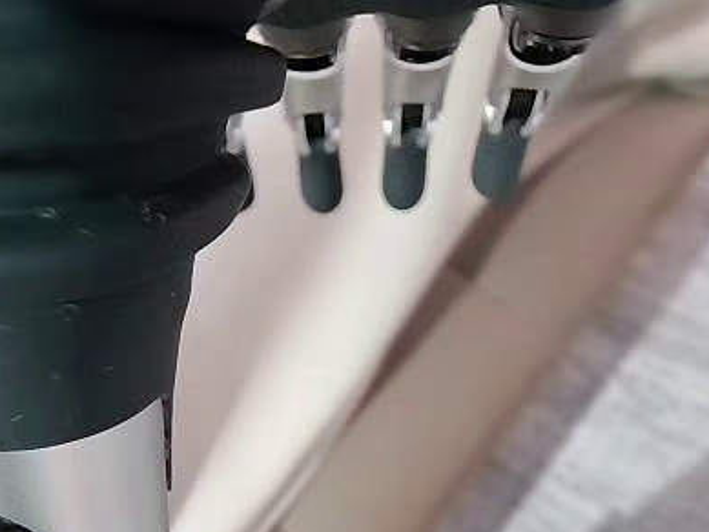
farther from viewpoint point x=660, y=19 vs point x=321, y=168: point x=660, y=19
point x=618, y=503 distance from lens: 50 centimeters
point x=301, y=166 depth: 16 centimeters
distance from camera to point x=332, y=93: 15 centimeters
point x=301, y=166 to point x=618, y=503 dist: 48 centimeters
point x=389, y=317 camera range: 33 centimeters
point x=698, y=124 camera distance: 45 centimeters
